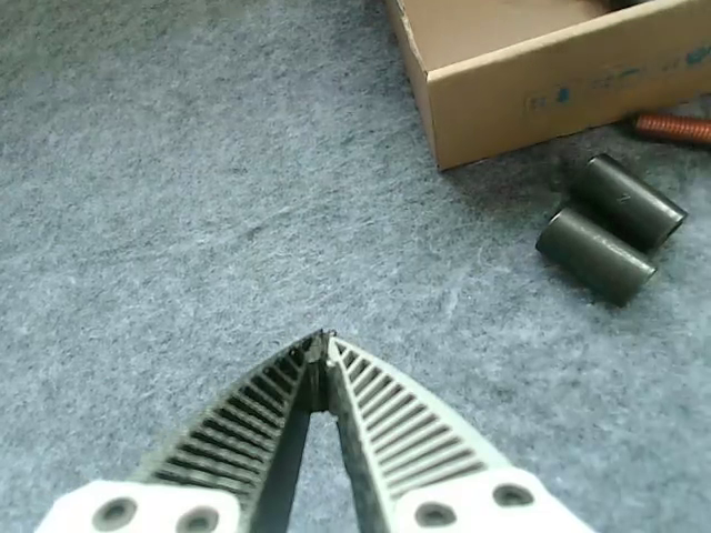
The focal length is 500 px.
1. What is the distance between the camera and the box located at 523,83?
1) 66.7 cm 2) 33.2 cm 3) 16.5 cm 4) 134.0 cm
3
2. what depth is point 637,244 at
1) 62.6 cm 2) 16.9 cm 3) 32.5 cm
2
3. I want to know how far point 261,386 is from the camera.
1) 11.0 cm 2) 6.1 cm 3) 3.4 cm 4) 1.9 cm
1
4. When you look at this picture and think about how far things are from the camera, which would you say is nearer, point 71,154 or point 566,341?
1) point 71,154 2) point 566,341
2
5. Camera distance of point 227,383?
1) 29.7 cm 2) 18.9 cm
2
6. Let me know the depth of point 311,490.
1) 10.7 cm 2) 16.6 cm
2
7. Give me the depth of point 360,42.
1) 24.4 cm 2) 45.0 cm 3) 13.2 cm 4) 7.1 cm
1
